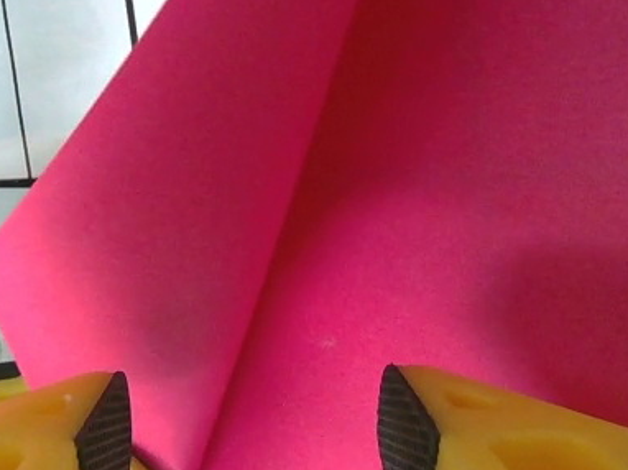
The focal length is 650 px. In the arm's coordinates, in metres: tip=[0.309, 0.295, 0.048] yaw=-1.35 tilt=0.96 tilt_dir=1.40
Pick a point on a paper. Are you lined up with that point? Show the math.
Paper: at (466, 212)
Going straight down, the gripper lands at: (409, 341)
Error right in the picture ≈ 0.011 m
Error up in the picture ≈ 0.024 m
Picture right, in the arm's axes = (cos(yaw), sin(yaw)) = (cos(-1.35), sin(-1.35)) = (0.219, -0.976)
Picture up, in the arm's axes = (-sin(yaw), cos(yaw)) = (0.976, 0.219)
Move = error right · picture right + error up · picture up = 0.011 · (0.219, -0.976) + 0.024 · (0.976, 0.219) = (0.026, -0.005) m
New position = tip + move = (0.309, 0.295) + (0.026, -0.005) = (0.335, 0.290) m
Distance to move = √(0.026² + (-0.005)²) = 0.026 m
Lined up (within 0.02 m)? 0.026 ≥ 0.02, so no
